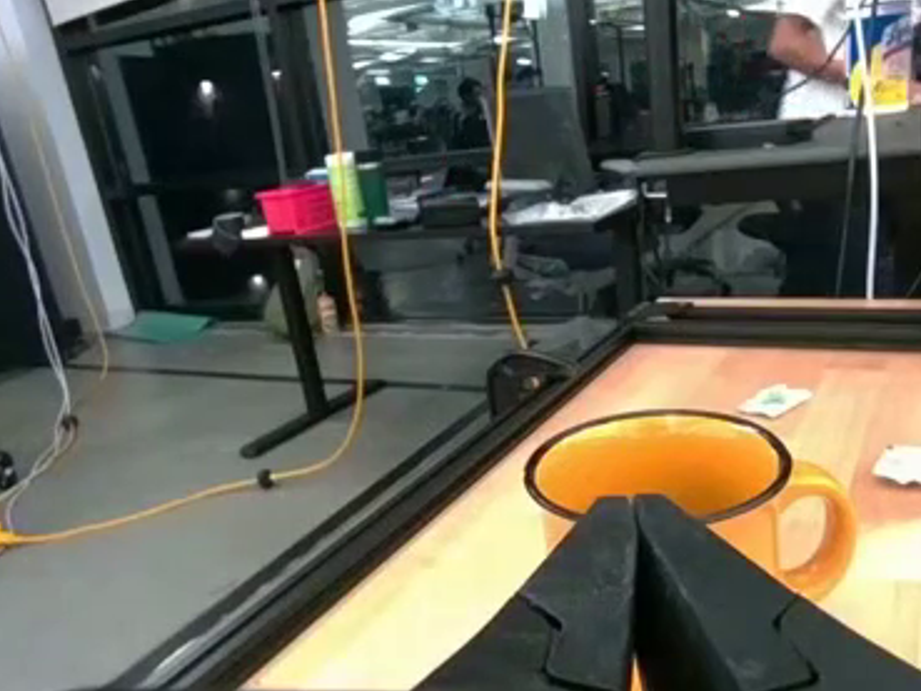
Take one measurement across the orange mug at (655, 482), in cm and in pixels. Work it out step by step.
Actual size: about 15.1 cm
Edges: (529, 457), (857, 524)
Size in the image = sqrt((857 - 529)^2 + (524 - 457)^2) = 335 px
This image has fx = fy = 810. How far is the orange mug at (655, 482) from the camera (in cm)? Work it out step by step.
Distance = focal length * actual size / size in the image = 810 * 15.1 / 335 = 36.5 cm
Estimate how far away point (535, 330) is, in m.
3.489
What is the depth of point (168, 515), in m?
2.633
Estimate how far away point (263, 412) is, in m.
3.458
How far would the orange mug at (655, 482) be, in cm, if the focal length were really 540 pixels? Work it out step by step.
Distance = focal length * actual size / size in the image = 540 * 15.1 / 335 = 24.3 cm
